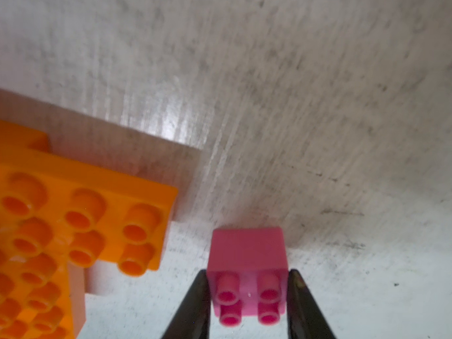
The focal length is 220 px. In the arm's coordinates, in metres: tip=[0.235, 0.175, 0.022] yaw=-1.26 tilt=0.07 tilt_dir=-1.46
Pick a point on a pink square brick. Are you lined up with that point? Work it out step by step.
Pink square brick: at (248, 256)
Where the gripper would land: (250, 285)
Offset right in the image ≈ -0.001 m
Offset up in the image ≈ 0.014 m
Image right, in the arm's axes = (cos(yaw), sin(yaw)) = (cos(-1.26), sin(-1.26)) = (0.306, -0.952)
Image up, in the arm's axes = (-sin(yaw), cos(yaw)) = (0.952, 0.306)
Move = offset right * image right + offset up * image up = -0.001 * (0.306, -0.952) + 0.014 * (0.952, 0.306) = (0.013, 0.005) m
Goal = tip + move = (0.235, 0.175) + (0.013, 0.005) = (0.248, 0.180) m
Distance to move = sqrt(0.013^2 + 0.005^2) = 0.014 m
Lined up (within 0.02 m)? 0.014 < 0.02, so yes
